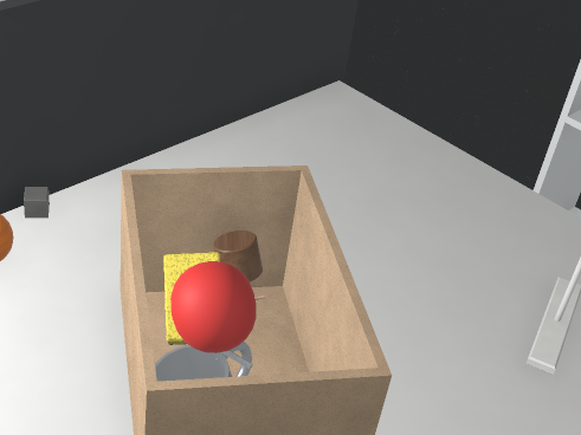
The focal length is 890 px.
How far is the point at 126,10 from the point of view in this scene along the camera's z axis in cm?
107.0

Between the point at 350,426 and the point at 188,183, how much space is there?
0.31m

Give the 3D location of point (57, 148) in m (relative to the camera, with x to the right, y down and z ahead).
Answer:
(-0.296, -0.088, 1.106)

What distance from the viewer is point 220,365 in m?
0.84

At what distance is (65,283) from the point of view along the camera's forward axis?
1011 mm

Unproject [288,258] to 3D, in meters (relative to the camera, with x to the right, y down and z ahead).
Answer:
(-0.003, 0.047, 1.022)

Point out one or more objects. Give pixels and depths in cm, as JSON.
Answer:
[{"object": "cylinder", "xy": [240, 252], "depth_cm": 91.9}, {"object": "cube", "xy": [36, 202], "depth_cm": 108.1}]

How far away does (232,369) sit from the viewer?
93.7 cm

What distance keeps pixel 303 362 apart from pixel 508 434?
0.716ft

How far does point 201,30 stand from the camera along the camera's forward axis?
3.883 ft

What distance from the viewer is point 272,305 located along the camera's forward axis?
102.3 centimetres

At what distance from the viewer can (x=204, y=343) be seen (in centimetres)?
77.3

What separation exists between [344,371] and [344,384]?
10 mm

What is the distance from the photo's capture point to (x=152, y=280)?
1003 millimetres
